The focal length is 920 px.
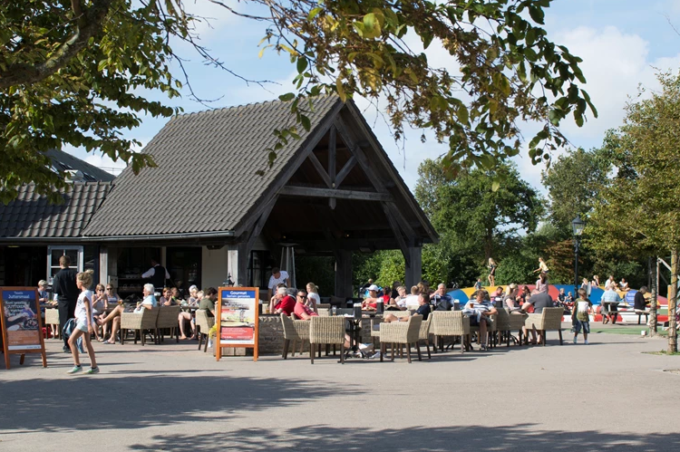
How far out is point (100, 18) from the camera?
577cm

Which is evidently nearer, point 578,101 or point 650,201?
point 578,101

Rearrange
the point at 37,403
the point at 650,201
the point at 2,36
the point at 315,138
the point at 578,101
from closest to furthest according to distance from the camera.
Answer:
the point at 578,101 < the point at 2,36 < the point at 37,403 < the point at 650,201 < the point at 315,138

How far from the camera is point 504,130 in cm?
667

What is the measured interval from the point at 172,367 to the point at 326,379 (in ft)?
10.1

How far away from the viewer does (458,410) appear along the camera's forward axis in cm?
1064

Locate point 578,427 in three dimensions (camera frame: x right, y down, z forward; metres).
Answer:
(2.46, 2.08, 9.51)

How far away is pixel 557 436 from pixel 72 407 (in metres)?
5.56

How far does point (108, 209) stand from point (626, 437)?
2004 cm

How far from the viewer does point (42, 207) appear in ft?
88.4

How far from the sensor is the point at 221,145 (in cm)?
2667

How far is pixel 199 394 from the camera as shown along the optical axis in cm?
1197

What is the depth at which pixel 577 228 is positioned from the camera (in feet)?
94.8

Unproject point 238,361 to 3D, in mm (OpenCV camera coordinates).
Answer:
(-1829, 2440, 16578)

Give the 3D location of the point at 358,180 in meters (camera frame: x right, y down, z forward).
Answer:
(0.55, -1.33, 26.95)

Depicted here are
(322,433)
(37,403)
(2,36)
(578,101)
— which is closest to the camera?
(578,101)

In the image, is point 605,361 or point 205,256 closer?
point 605,361

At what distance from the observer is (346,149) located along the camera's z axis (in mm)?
25873

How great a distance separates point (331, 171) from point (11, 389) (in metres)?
13.1

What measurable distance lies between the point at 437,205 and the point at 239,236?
47623 mm

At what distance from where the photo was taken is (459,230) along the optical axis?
207ft

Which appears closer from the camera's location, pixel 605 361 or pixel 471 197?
pixel 605 361

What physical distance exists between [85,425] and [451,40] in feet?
19.1
